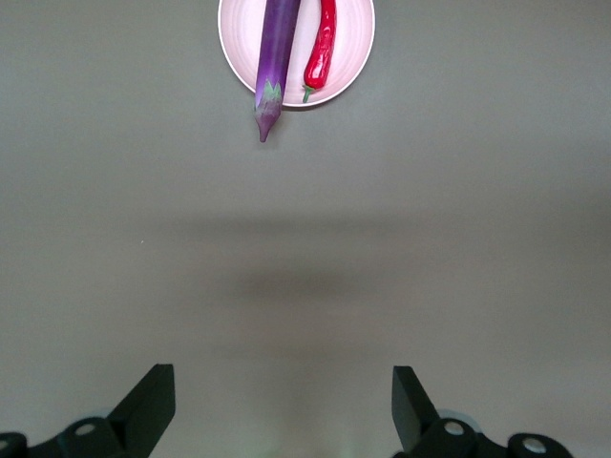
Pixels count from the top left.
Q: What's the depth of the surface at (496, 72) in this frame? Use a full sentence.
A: Relative to the camera, the surface at (496, 72) sits at a depth of 500 millimetres.
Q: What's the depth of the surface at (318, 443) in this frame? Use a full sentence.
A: Relative to the camera, the surface at (318, 443) sits at a depth of 630 millimetres.
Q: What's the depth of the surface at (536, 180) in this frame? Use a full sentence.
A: Relative to the camera, the surface at (536, 180) sits at a depth of 536 millimetres.
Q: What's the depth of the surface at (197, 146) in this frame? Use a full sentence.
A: Relative to the camera, the surface at (197, 146) sits at a depth of 514 millimetres.
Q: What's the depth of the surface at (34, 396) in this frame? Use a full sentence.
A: Relative to the camera, the surface at (34, 396) sits at a depth of 600 millimetres.
